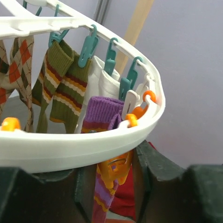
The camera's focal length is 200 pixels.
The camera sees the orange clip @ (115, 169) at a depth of 5 inches.
